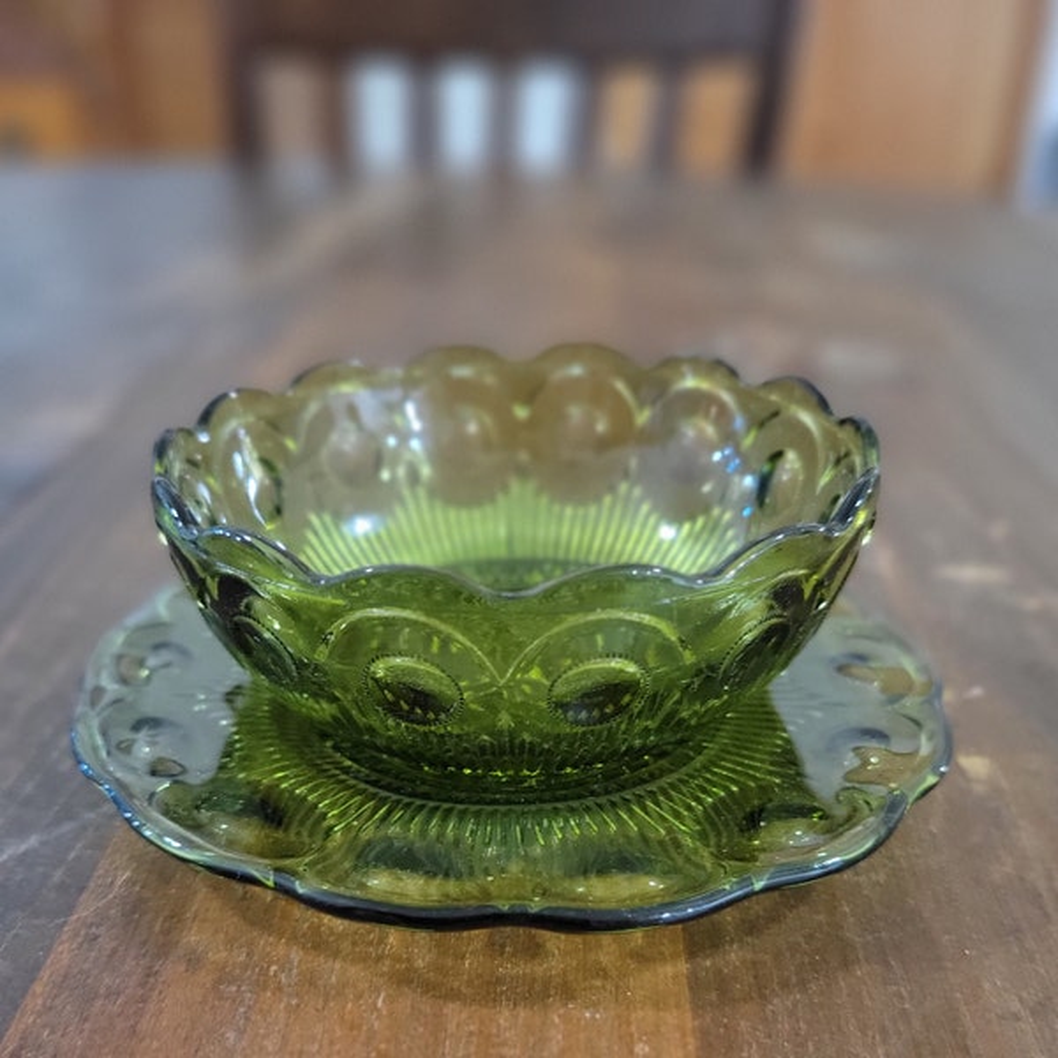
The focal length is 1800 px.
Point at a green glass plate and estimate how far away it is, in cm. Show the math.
Location: (512, 850)
Edge pixels: (81, 766), (921, 794)
Apparent size = √((921 - 81)² + (794 - 766)²) = 840 px
Physical size ≈ 19.0 cm
Distance from the camera = focal length · physical size / apparent size = 1800 · 19.0 / 840 = 40.7 cm
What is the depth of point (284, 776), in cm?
41.9
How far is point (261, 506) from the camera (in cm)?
49.7
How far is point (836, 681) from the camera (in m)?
0.453
